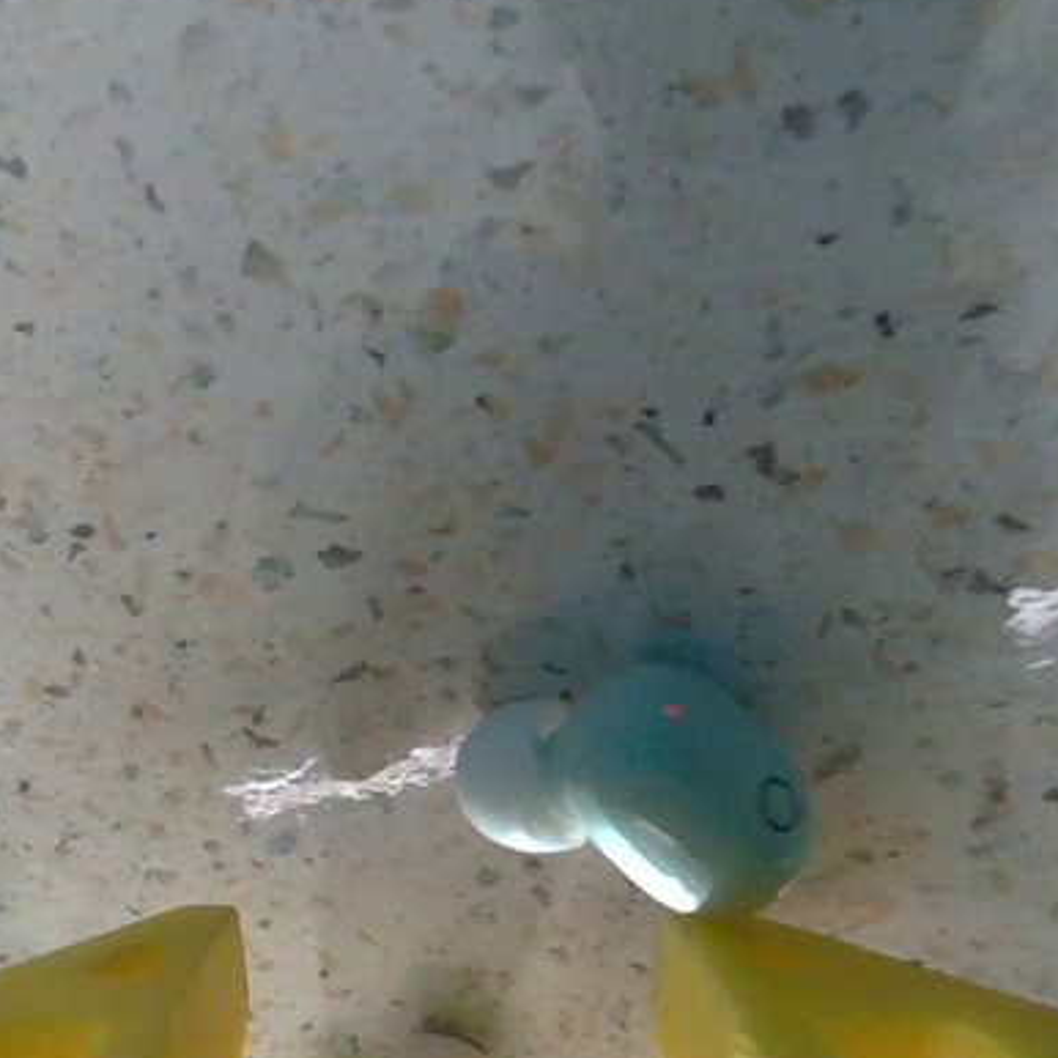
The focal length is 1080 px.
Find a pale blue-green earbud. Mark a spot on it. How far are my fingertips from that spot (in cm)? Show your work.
Where the fingertips would meet: pixel (447, 960), depth ≈ 9.3 cm
Pale blue-green earbud: pixel (656, 771), depth ≈ 8.0 cm
Forward = object depth - fingertip depth = 8.0 - 9.3 = -1.3 cm
Right of the fingertips ≈ 1.5 cm
Down from the fingertips ≈ -1.9 cm
Distance = √(forward² + right² + down²) = √((-1.3)² + 1.5² + (-1.9)²) = 2.7 cm
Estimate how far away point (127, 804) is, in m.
0.11
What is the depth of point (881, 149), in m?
0.07
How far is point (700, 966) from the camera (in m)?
0.08
